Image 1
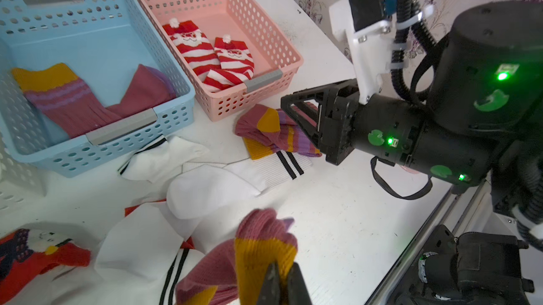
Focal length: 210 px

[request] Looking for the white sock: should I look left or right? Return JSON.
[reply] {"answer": "left"}
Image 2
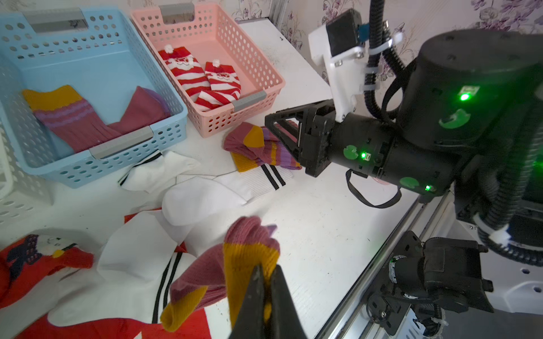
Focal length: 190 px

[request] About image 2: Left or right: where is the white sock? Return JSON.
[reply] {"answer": "left"}
